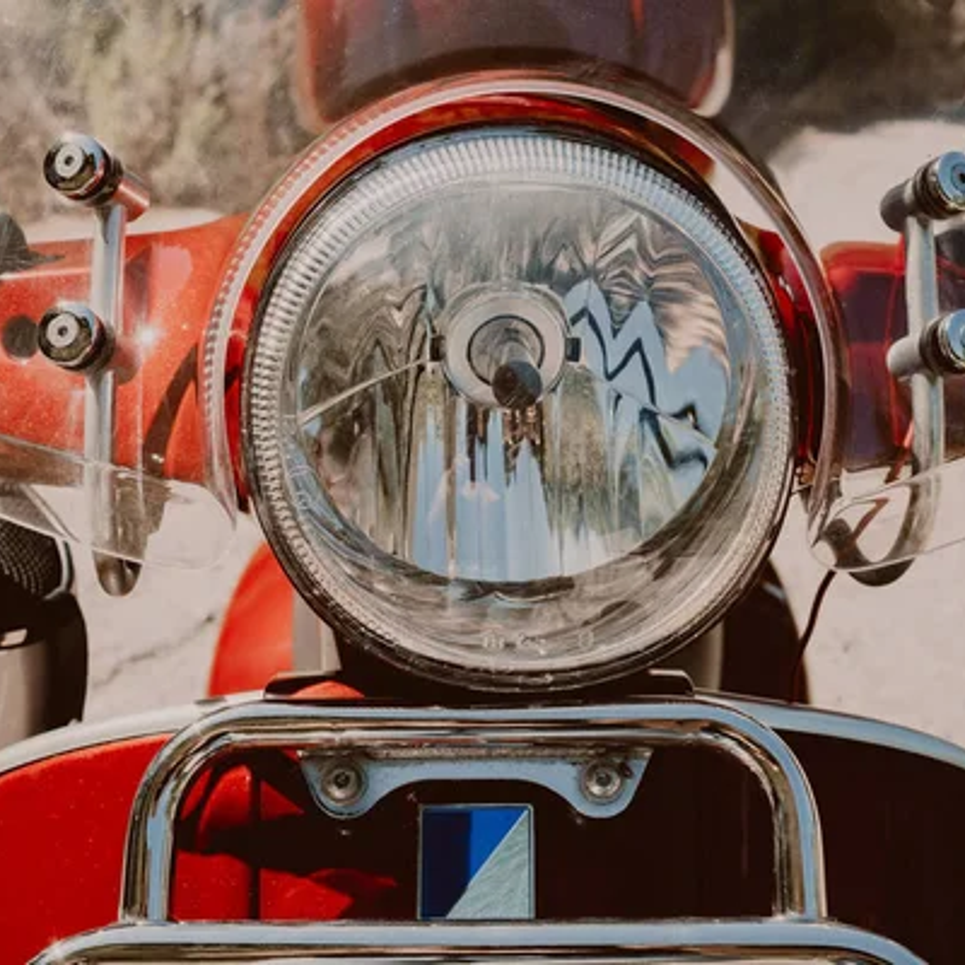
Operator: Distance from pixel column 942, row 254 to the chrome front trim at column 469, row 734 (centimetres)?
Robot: 21.7
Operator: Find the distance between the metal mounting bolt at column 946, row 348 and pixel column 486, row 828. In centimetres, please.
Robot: 21.5
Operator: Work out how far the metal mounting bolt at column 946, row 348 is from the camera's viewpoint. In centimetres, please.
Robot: 63.3
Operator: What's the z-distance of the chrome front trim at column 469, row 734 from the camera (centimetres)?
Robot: 62.8
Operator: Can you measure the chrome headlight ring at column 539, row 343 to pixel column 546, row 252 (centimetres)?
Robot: 2.8
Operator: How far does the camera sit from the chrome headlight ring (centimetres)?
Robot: 61.8
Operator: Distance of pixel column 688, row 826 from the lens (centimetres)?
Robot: 70.8
